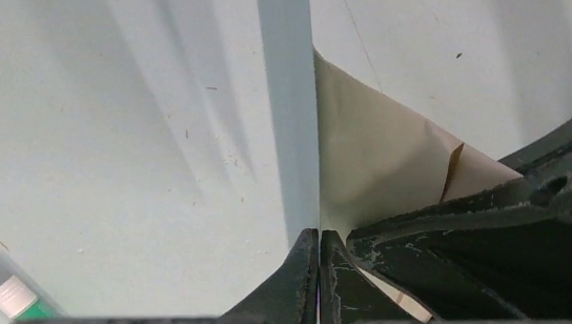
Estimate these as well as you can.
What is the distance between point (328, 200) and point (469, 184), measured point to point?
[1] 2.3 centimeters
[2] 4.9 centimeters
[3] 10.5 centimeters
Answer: [2] 4.9 centimeters
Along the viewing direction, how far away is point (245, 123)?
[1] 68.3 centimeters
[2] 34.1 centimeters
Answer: [2] 34.1 centimeters
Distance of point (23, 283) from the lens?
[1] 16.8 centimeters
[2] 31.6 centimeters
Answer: [2] 31.6 centimeters
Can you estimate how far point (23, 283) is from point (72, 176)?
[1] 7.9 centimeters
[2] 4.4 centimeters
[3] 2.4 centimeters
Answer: [1] 7.9 centimeters
